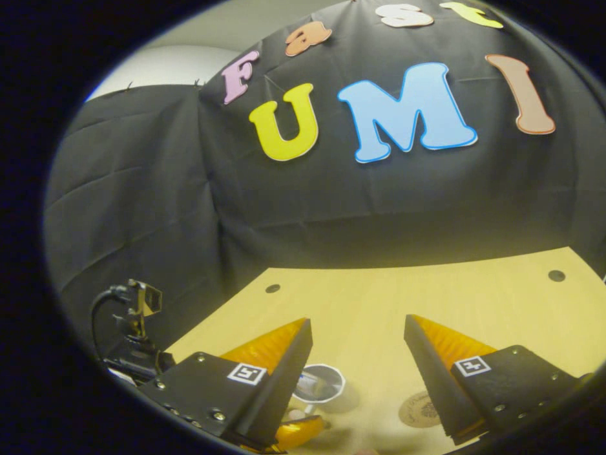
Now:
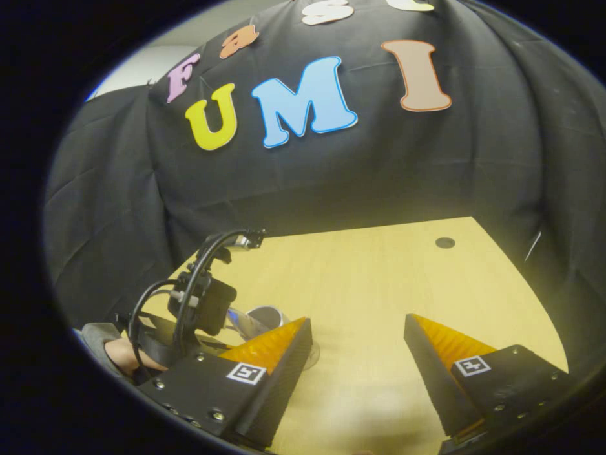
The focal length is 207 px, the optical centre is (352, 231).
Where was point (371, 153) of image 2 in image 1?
[489, 177]
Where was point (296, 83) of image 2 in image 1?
[398, 88]
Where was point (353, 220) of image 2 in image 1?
[460, 252]
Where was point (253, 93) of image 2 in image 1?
[340, 96]
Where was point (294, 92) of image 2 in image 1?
[397, 98]
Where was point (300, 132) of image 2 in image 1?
[406, 146]
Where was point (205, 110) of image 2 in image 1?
[276, 114]
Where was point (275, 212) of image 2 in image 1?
[365, 240]
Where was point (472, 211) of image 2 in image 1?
[569, 241]
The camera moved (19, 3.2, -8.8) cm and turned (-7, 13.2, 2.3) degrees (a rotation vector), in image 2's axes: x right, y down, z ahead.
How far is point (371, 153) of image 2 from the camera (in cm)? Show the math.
Same point in image 1: (489, 177)
Lens distortion: too large to triangulate
Estimated depth ≈ 57.9 cm
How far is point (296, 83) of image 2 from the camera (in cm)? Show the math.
Same point in image 1: (398, 88)
Lens distortion: too large to triangulate
Estimated depth ≈ 48.6 cm
